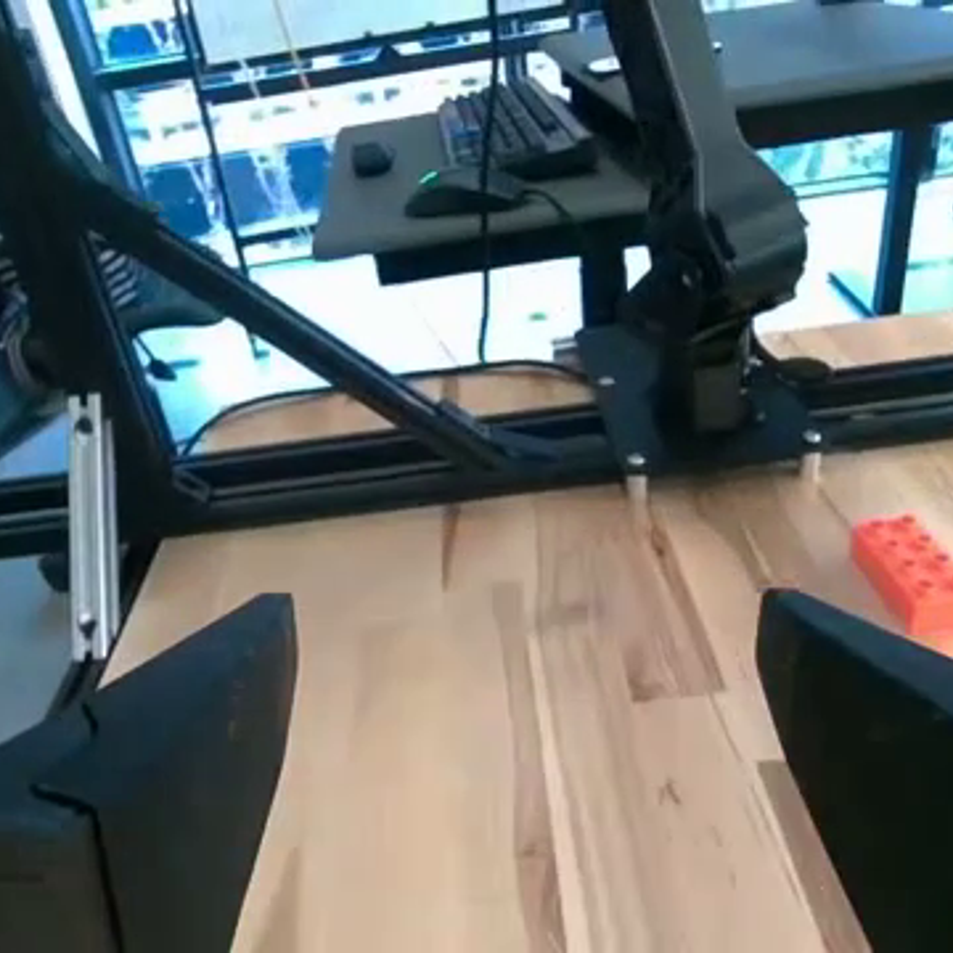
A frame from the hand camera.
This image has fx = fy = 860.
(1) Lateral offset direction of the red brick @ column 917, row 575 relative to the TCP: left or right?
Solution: right
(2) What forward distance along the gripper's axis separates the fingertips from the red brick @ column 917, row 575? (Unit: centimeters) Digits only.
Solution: 27.2
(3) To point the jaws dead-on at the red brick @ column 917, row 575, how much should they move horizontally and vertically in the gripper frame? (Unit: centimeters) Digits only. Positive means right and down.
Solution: [21.0, 13.3]
